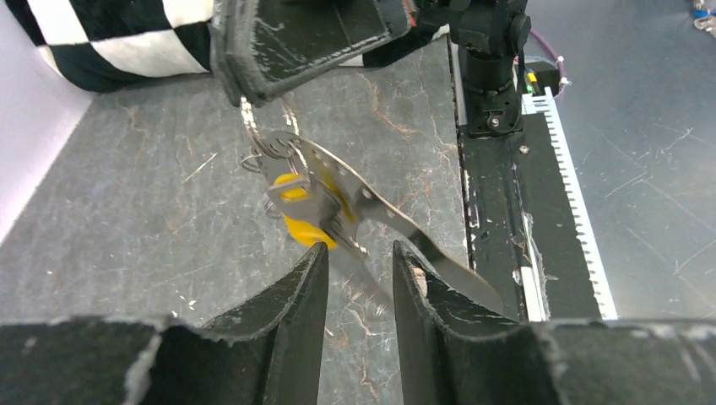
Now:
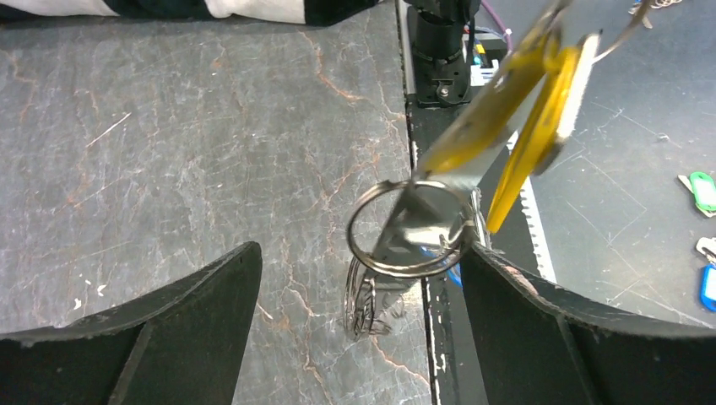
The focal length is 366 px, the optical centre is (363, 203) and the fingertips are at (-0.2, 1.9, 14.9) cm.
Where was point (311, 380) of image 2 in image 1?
[368, 395]
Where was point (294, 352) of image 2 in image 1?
[352, 367]
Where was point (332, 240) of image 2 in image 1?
[388, 264]
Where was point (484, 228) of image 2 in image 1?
[536, 253]
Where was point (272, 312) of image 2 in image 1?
[333, 330]
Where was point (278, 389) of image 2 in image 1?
[337, 401]
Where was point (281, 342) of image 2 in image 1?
[341, 358]
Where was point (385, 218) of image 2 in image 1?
[438, 243]
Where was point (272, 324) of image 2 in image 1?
[332, 340]
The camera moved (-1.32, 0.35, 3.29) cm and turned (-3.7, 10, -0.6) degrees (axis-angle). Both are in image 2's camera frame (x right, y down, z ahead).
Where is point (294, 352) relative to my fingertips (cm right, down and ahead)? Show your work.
Same point in image 1: (352, 367)
Lens distortion: small
Without the rotation = (352, 367) rotated by (3.7, -10, 0.6) degrees = (287, 342)
Shift in y = 342 - 352 = -10 px
Pixels from centre = 342 - 203 = 139 px
Depth = (focal length * move down - pixels from centre * move ahead) / shift = (366 * 0.35 - 139 * 3.29) / (-10) = (128.1 - 457.31) / (-10) = -329.21 / (-10) = 32.9 cm
Right of the camera = (x - centre x) * depth / focal length = (294 - 363) * 32.9 / 366 = -6.2 cm
Down from the camera = (y - centre y) * depth / focal length = (352 - 203) * 32.9 / 366 = 13.4 cm
From the fingertips = (right, down, depth) - fingertips = (-6.2, 13.4, 32.9) - (-0.2, 1.9, 14.9) = (-6.0, 11.5, 18.0) cm
Between the fingers? no
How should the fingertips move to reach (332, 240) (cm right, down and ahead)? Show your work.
Same point in image 1: (388, 264)
Lens distortion: small, but there's too little parallax to triangulate reliably
Depth: about 38.8 cm
Right of the camera: about -3.4 cm
Down from the camera: about 3.8 cm
From the fingertips = (right, down, depth) - fingertips = (-3.4, 3.8, 38.8) - (-0.2, 1.9, 14.9) = (-3.2, 1.9, 23.9) cm
Between the fingers? no
